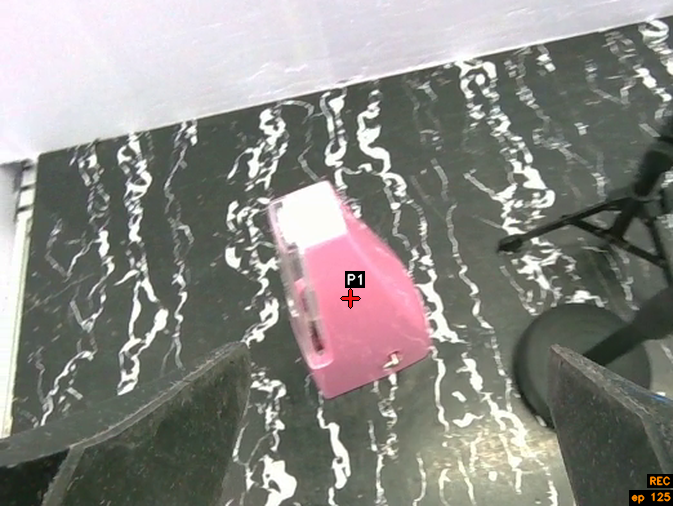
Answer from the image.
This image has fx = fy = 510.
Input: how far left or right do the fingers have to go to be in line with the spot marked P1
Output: My estimate is 1.3 inches left.
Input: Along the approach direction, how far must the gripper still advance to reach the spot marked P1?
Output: Approximately 4.8 inches.
